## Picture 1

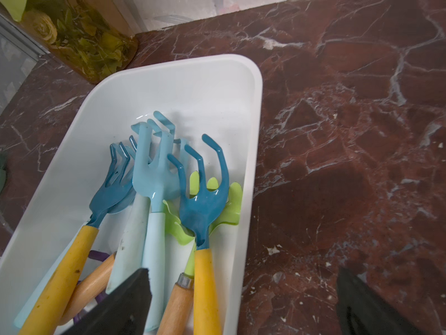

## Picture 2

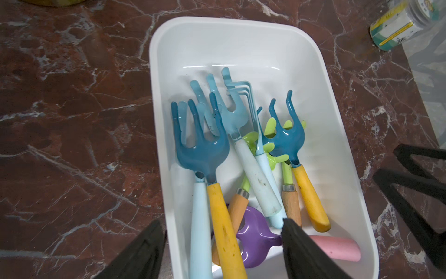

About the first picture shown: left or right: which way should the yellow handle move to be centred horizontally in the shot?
Right.

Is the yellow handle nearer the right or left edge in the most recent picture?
Right.

